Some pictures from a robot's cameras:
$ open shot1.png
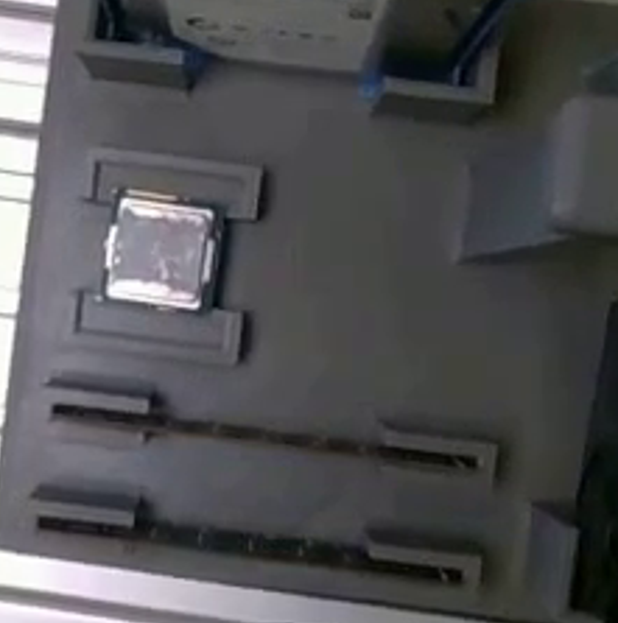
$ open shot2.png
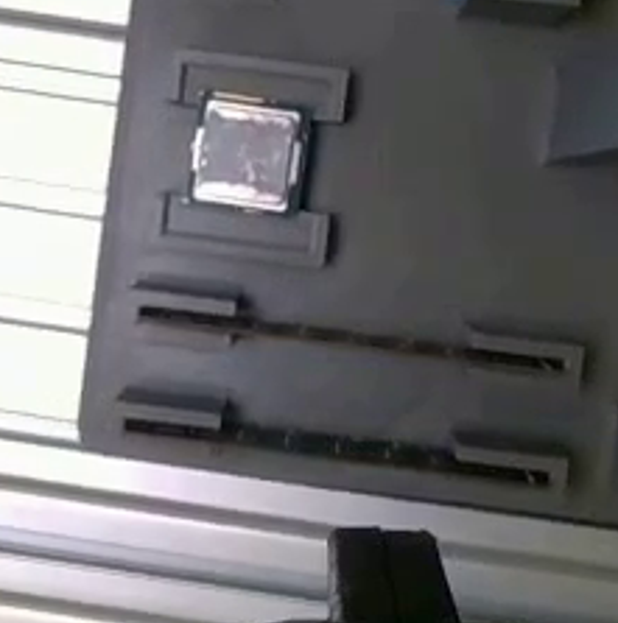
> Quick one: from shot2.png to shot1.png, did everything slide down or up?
down
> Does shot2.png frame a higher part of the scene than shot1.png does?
no
